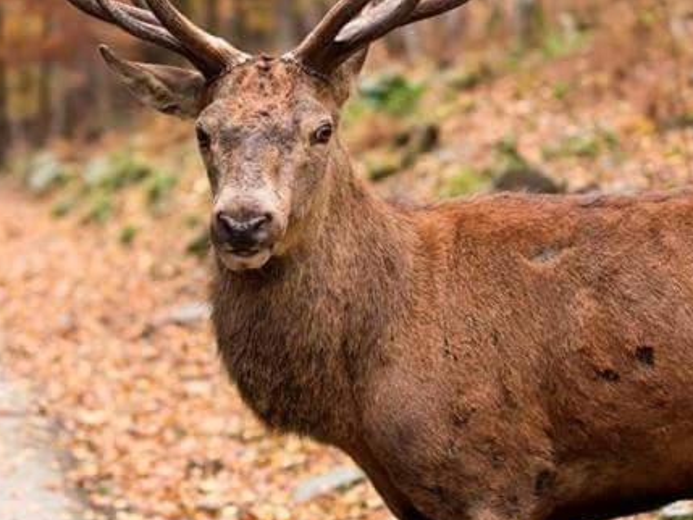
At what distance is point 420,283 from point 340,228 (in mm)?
346

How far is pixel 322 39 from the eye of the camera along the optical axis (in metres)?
6.49

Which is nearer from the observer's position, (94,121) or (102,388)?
(102,388)

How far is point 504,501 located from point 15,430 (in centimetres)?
726

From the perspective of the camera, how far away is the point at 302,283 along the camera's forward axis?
6314mm

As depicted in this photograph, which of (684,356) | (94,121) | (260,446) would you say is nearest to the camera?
(684,356)

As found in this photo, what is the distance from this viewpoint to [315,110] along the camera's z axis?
639 cm

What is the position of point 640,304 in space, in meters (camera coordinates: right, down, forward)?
(0.96, 0.14, 6.08)

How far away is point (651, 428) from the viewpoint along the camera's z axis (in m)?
6.03

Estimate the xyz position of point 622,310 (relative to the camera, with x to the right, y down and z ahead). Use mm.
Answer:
(907, 166, 6105)

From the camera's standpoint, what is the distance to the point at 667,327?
19.7 ft

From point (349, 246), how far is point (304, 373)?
500 millimetres

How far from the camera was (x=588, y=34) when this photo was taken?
19.9m

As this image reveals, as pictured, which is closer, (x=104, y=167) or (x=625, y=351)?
(x=625, y=351)

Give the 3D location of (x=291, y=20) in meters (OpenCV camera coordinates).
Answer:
(-0.94, -4.11, 31.24)

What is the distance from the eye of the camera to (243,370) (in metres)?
6.33

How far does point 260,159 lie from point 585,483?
153cm

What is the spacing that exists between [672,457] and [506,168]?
7078 mm

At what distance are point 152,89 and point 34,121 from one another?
129 ft

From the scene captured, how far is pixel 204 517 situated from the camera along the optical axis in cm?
1037

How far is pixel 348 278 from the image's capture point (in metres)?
6.37

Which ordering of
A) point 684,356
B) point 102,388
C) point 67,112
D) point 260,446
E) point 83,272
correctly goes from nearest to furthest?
1. point 684,356
2. point 260,446
3. point 102,388
4. point 83,272
5. point 67,112
